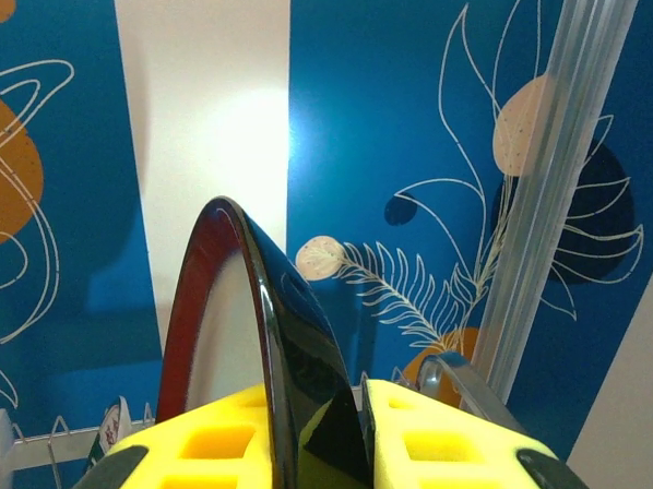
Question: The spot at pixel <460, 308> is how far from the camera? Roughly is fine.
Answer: It's roughly 0.52 meters from the lens.

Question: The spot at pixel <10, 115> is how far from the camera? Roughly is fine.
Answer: It's roughly 0.30 meters from the lens.

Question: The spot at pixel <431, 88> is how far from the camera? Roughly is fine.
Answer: It's roughly 0.39 meters from the lens.

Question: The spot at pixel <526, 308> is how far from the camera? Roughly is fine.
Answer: It's roughly 0.50 meters from the lens.

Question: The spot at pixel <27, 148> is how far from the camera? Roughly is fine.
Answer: It's roughly 0.31 meters from the lens.

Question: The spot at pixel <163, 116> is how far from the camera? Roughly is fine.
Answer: It's roughly 0.33 meters from the lens.

